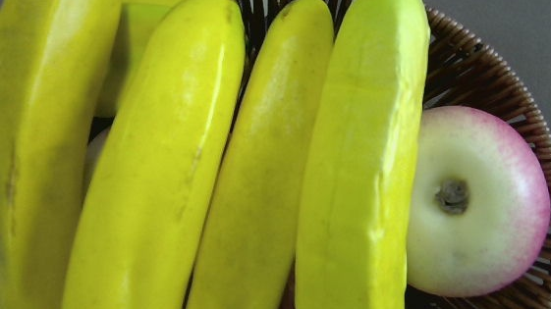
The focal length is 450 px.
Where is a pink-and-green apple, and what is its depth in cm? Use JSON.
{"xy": [481, 197], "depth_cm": 16.7}
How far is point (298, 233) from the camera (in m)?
0.16
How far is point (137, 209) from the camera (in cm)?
14.8
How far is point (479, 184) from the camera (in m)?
0.17
